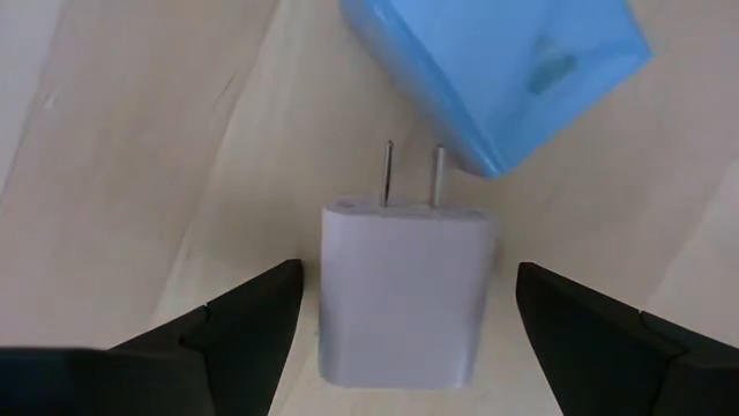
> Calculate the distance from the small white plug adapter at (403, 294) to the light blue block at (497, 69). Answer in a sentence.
I get 5.4 cm.
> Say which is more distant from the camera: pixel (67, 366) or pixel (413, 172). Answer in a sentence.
I think pixel (413, 172).
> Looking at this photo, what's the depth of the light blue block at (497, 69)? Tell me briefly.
Roughly 7.6 cm.
